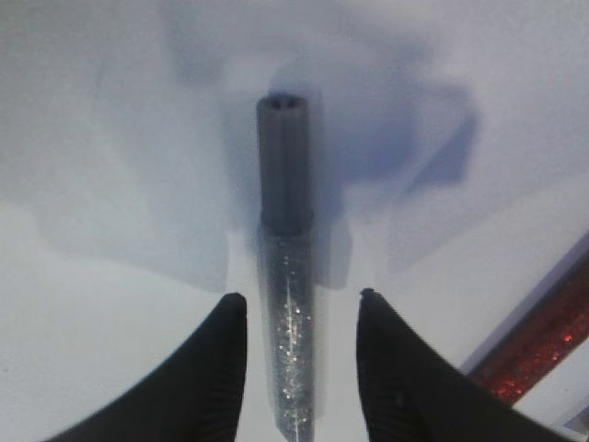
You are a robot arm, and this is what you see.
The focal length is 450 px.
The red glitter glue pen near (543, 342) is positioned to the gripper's right.
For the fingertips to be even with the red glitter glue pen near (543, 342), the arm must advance 0.7 in.
